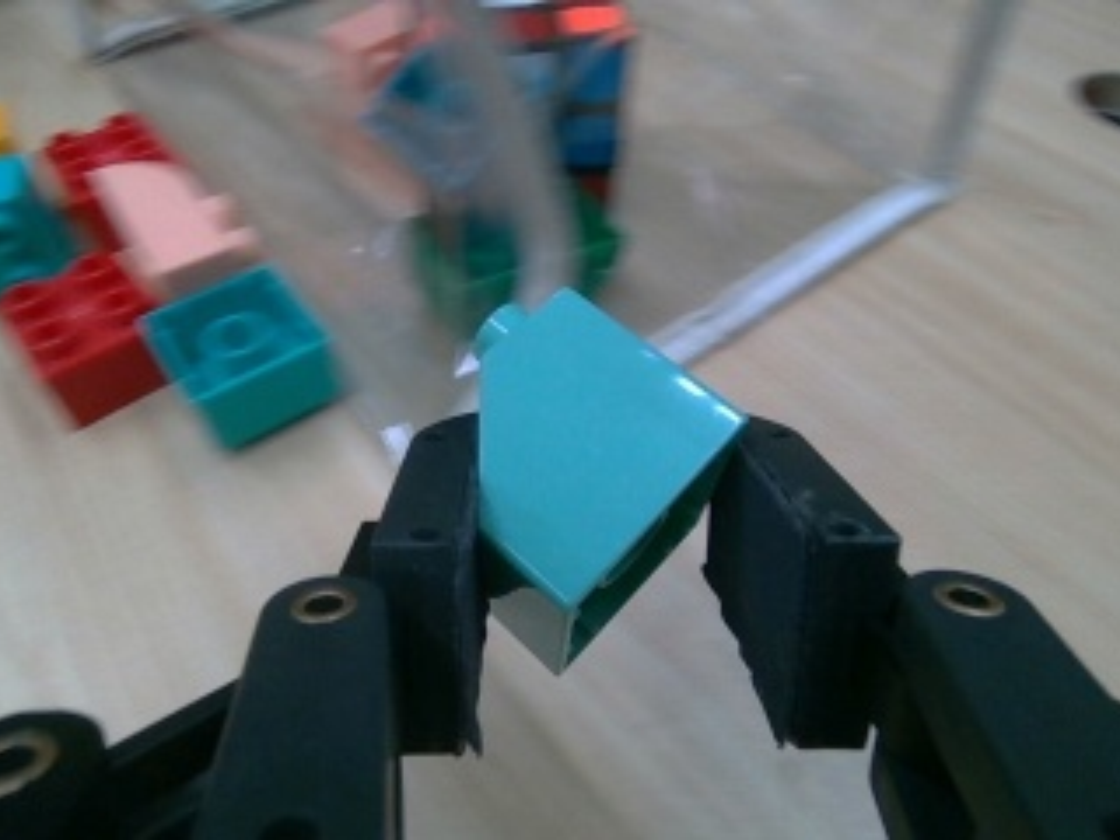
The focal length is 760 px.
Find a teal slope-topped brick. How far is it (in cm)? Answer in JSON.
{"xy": [593, 442], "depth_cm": 7.7}
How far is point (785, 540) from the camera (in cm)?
7.2
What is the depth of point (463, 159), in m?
0.17
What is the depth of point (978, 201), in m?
0.25
